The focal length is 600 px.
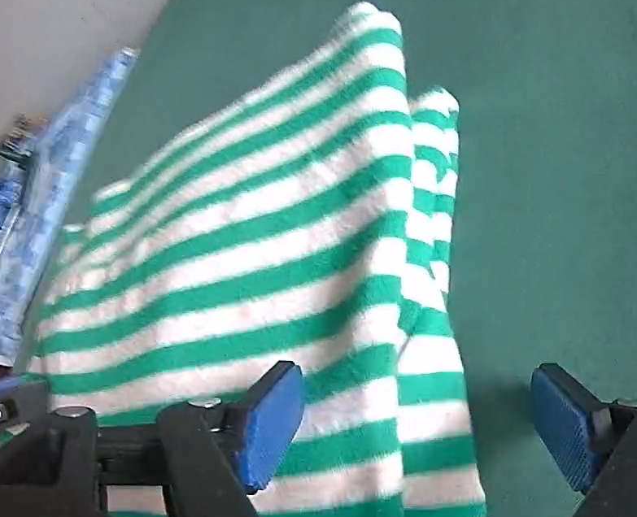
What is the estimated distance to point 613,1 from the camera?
0.193 metres

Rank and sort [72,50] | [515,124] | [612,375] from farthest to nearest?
1. [72,50]
2. [515,124]
3. [612,375]

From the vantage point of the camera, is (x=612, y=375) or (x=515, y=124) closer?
(x=612, y=375)

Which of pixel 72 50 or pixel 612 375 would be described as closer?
pixel 612 375

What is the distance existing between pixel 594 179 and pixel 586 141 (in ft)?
0.051

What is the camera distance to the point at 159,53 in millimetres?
583

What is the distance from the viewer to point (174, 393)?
0.620ft

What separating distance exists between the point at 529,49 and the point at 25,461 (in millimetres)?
215

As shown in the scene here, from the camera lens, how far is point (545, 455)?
0.483ft

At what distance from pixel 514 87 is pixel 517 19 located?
1.55 inches

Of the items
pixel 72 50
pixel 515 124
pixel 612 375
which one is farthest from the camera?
pixel 72 50

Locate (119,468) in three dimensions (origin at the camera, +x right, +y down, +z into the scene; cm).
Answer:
(-3.3, 3.4, 9.2)

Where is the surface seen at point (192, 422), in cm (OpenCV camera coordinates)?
(-2.1, 2.6, 9.4)

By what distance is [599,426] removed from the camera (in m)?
0.092

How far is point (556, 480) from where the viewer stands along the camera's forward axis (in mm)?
142

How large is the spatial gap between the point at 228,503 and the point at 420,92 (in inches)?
8.50

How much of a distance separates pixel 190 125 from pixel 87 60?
562 mm

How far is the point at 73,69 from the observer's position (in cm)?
89.4

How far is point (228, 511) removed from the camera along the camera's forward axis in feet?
0.224

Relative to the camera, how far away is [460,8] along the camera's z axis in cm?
25.9

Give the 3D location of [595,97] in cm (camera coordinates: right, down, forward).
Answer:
(9.1, -5.4, 18.3)

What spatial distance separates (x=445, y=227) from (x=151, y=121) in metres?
0.365

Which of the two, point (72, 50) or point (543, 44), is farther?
point (72, 50)
